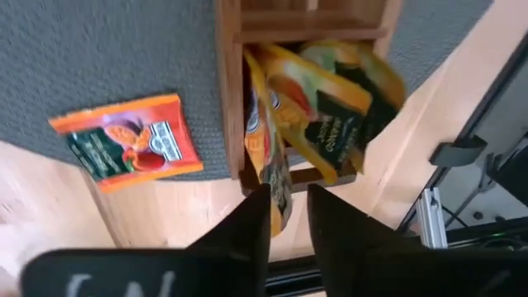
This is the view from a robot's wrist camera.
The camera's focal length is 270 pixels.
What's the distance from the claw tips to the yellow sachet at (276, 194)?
Distance from the claw tips to the yellow sachet at (276, 194) is estimated at 0.8 centimeters.
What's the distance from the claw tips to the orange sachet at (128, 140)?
Distance from the claw tips to the orange sachet at (128, 140) is estimated at 12.4 centimeters.
